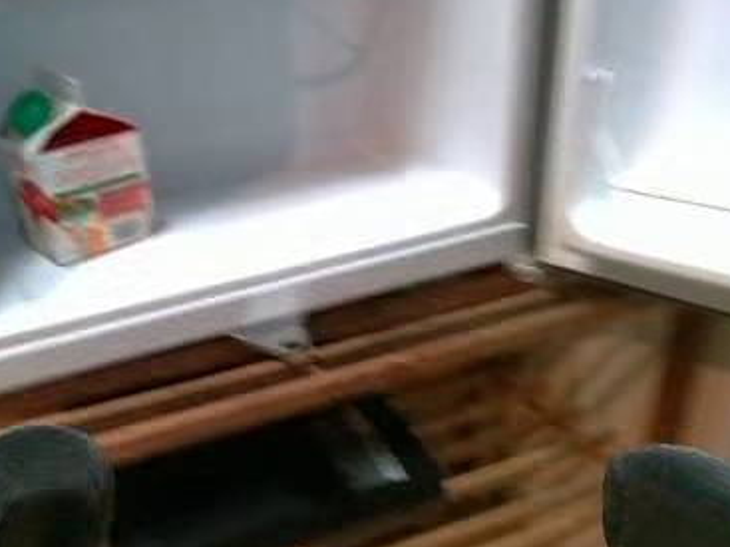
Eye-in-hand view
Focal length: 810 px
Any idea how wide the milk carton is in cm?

8.2 cm.

